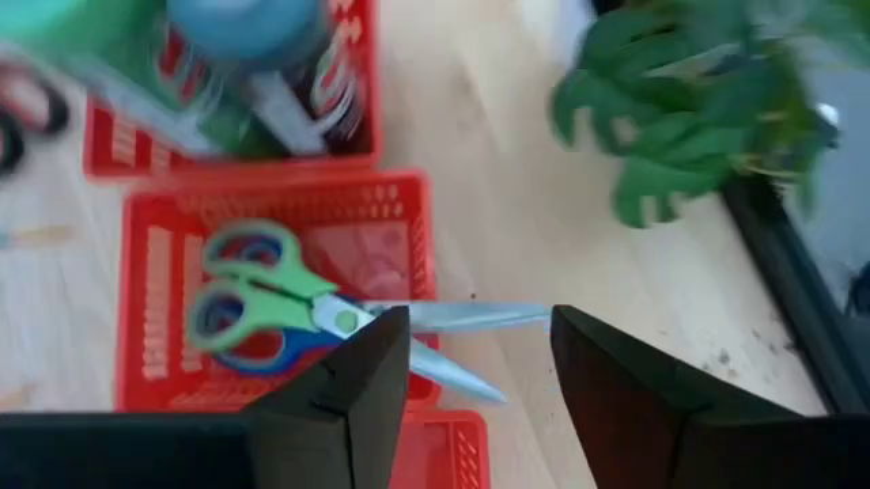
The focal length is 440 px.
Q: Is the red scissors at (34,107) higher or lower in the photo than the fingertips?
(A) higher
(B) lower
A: (A) higher
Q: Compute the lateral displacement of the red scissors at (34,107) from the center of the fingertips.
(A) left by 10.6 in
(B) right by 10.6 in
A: (A) left by 10.6 in
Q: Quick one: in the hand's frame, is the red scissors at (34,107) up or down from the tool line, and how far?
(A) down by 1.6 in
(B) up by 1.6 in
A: (B) up by 1.6 in
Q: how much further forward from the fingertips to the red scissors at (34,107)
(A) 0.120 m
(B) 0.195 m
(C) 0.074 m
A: (B) 0.195 m
